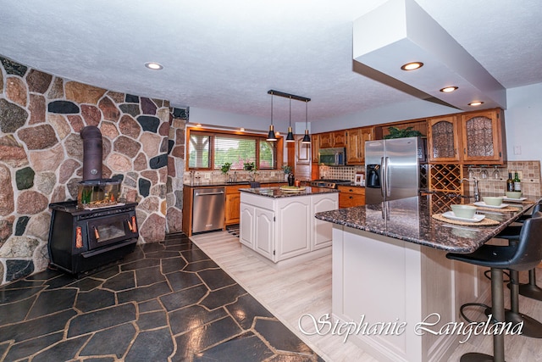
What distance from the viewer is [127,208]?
10.7 feet

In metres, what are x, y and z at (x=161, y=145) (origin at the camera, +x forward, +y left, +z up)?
(4.12, 1.85, 0.60)

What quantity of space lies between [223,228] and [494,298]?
4.06 meters

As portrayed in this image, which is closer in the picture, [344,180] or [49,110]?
[49,110]

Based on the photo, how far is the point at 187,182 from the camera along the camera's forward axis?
498cm

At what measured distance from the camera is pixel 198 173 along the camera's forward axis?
5141 millimetres

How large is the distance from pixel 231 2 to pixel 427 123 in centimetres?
366

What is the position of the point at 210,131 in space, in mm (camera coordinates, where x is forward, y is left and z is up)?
(5293, 1312, 1064)

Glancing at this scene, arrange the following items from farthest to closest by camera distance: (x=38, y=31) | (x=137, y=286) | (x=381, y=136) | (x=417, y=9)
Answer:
(x=381, y=136) > (x=137, y=286) > (x=38, y=31) > (x=417, y=9)

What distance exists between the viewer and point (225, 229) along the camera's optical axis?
16.0 feet

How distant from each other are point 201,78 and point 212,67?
1.34ft

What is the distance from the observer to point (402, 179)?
4051mm

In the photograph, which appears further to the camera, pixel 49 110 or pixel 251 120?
pixel 251 120

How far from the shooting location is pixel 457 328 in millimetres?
1702

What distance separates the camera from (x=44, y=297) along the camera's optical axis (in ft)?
7.72

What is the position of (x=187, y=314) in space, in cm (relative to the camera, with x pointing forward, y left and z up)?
(211, 72, -115)

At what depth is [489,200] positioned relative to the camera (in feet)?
6.62

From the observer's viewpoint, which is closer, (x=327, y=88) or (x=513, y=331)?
(x=513, y=331)

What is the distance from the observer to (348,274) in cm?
180

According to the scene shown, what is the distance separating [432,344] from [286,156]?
5198mm

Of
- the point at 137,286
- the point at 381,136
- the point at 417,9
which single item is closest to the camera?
the point at 417,9

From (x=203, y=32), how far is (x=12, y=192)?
273 cm

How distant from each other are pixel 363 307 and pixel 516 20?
2.45 meters
